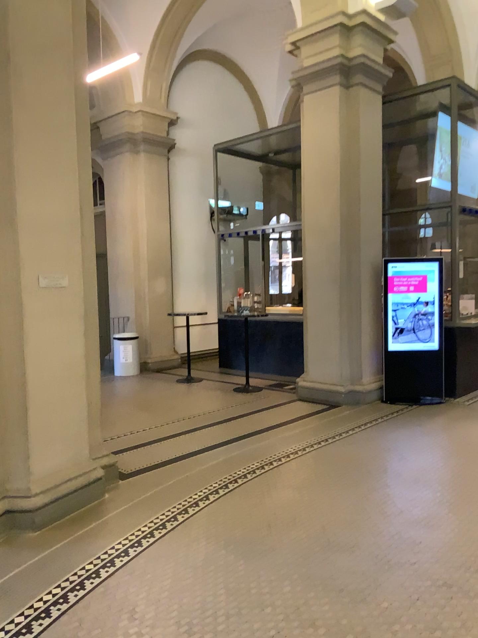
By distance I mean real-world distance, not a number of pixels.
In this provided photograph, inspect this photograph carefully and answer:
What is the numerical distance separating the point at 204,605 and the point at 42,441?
5.30 feet

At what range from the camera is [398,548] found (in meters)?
3.01

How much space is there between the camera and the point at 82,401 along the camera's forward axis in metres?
3.78

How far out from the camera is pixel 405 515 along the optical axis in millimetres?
3420

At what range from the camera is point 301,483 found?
158 inches

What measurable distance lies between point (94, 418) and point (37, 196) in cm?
164

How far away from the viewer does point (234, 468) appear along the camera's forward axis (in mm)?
4375

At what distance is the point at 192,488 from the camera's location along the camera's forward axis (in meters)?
3.96

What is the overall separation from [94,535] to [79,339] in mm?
1297

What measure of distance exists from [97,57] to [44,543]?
136 inches

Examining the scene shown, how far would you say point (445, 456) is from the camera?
4.56 meters

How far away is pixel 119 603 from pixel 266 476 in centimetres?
183

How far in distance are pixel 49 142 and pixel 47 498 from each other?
2.35m

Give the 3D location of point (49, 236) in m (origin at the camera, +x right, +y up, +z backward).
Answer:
(-1.26, 0.50, -3.56)

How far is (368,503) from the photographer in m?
3.62

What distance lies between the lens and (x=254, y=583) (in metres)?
2.69

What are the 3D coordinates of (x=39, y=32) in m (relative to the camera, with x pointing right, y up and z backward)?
(-1.30, 1.83, -3.47)

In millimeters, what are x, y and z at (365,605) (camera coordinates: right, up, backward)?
(603, -1382, -2496)
